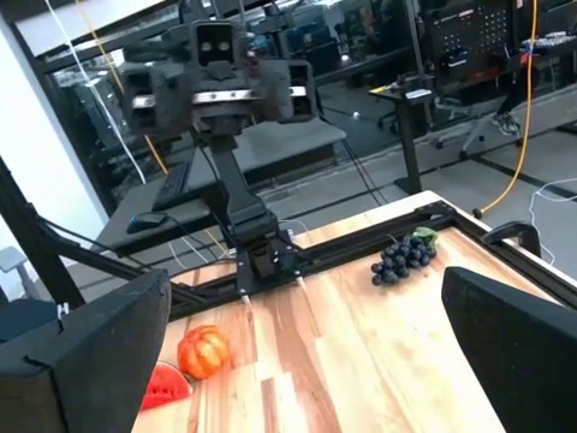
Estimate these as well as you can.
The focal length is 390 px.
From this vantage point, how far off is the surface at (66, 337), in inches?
The camera is 2.5 in from the surface at (66, 337).
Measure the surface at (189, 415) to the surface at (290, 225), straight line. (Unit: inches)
About 101.5 in apart.
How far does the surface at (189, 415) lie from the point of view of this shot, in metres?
Around 0.518 m.
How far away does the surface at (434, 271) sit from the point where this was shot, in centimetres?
Close to 64.9 cm.
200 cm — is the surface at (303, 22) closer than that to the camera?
No.
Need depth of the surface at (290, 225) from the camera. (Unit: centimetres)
The surface at (290, 225) sits about 308.5 cm away.
